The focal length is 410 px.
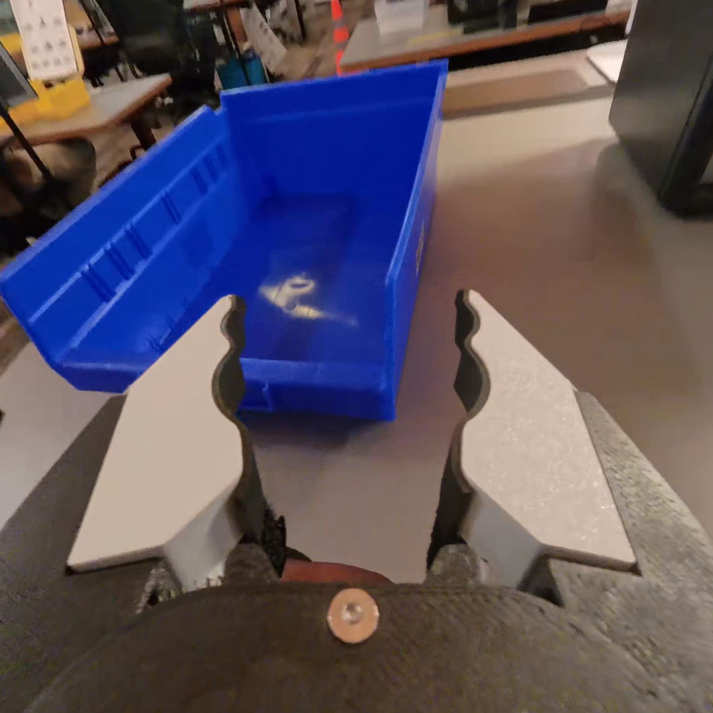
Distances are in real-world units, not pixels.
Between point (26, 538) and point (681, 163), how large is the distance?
0.380 metres

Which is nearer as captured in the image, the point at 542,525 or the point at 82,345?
the point at 542,525

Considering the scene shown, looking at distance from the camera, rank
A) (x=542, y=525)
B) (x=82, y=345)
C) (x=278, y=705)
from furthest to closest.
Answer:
(x=82, y=345)
(x=542, y=525)
(x=278, y=705)

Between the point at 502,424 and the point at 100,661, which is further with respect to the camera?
the point at 502,424

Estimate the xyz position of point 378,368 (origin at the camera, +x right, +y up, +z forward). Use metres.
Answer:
(0.010, -0.005, 0.187)

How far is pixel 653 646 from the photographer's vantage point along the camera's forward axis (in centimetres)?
5.3

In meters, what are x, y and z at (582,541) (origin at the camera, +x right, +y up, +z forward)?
(0.035, -0.028, 0.064)

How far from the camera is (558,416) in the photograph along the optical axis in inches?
3.36

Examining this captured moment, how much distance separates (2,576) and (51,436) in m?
0.260

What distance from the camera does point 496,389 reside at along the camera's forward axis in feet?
0.301

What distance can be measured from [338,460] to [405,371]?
0.228ft

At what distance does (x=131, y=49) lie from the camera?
317.1cm

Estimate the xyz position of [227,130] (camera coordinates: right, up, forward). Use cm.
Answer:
(-12.4, 21.7, 38.2)

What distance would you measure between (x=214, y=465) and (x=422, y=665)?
46 millimetres

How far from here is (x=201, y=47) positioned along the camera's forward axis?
3.437m

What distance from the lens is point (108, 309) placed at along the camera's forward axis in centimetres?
26.4

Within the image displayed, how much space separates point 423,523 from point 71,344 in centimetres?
22.6

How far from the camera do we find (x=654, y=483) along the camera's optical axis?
7.2 cm

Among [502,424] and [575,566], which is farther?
[502,424]

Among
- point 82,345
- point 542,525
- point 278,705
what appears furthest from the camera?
point 82,345

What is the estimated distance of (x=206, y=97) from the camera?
3.733 metres

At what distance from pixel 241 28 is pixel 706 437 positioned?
518.7 centimetres

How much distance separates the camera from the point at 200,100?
3.673m
